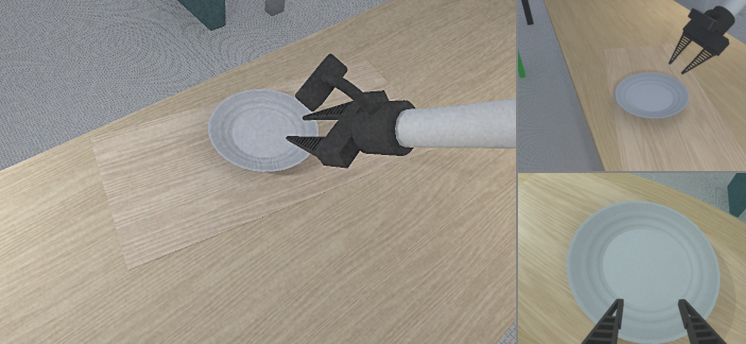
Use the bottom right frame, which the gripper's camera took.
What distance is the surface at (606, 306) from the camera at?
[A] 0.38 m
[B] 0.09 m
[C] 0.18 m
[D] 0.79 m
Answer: [C] 0.18 m
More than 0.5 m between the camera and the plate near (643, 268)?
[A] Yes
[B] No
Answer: [B] No
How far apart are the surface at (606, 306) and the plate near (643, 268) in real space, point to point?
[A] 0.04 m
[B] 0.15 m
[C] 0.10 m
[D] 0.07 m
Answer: [D] 0.07 m
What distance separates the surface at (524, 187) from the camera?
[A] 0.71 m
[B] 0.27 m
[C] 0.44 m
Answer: [B] 0.27 m
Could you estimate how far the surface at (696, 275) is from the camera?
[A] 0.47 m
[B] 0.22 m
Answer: [B] 0.22 m
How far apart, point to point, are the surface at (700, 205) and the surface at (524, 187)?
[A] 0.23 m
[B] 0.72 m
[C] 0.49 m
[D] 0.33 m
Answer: [D] 0.33 m
